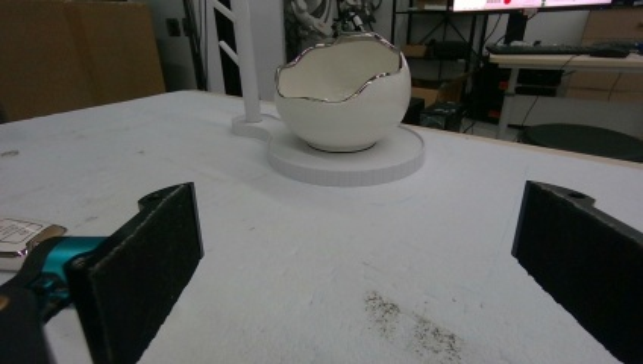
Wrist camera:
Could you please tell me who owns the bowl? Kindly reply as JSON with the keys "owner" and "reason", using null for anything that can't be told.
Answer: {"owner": null, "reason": "The photo does not show who owns the bowl."}
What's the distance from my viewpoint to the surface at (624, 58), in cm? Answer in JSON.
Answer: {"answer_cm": 108}
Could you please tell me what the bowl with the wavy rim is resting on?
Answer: A round white base
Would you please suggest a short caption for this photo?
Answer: Robot gripper facing a tabletop scene
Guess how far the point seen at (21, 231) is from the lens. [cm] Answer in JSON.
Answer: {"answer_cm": 22}
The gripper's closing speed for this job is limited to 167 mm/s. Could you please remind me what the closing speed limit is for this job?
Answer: The gripper's closing speed is limited to 167 mm/s.
